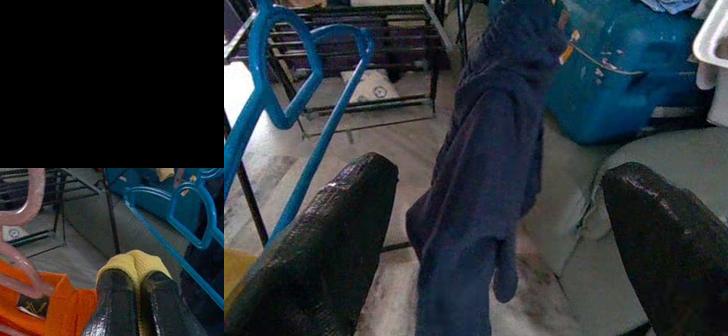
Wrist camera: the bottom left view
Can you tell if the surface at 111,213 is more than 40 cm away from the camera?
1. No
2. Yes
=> 2
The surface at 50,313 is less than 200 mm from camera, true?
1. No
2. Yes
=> 2
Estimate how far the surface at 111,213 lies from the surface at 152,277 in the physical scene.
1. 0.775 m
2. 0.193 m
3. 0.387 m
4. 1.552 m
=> 1
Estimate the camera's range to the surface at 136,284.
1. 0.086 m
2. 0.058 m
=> 1
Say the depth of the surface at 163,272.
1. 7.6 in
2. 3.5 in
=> 2
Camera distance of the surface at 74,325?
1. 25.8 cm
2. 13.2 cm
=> 2
